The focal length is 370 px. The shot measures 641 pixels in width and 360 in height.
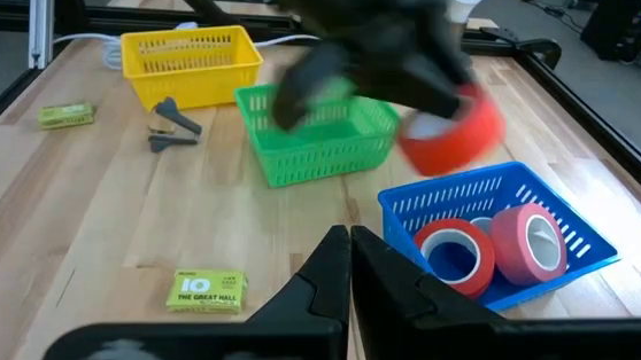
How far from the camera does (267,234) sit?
33.0cm

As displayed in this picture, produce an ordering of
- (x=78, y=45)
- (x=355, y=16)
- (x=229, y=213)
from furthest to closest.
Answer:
(x=78, y=45) → (x=229, y=213) → (x=355, y=16)

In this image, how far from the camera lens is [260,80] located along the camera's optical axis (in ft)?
1.717

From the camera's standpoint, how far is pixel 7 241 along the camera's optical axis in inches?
11.81

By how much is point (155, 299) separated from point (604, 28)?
384.6cm

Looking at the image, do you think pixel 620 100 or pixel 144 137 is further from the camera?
pixel 620 100

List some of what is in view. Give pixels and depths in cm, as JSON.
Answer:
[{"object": "blue bin", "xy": [447, 197], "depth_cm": 33.0}, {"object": "dark staple remover", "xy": [185, 123], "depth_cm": 42.2}]

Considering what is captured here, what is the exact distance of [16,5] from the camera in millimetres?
589

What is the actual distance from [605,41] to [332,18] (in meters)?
3.689

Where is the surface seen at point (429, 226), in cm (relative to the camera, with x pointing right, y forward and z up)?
(8.6, 29.8, -3.7)

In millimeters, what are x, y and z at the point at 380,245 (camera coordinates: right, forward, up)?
(15, 91, -16)

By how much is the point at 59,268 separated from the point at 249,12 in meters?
0.543

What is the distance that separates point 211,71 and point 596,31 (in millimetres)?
3711

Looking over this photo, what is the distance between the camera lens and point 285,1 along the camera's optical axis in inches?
9.23

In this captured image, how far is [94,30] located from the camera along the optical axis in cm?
58.0

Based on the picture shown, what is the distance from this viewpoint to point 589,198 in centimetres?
40.2

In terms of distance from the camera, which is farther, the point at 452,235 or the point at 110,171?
the point at 110,171

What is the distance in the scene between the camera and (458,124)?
0.231 m
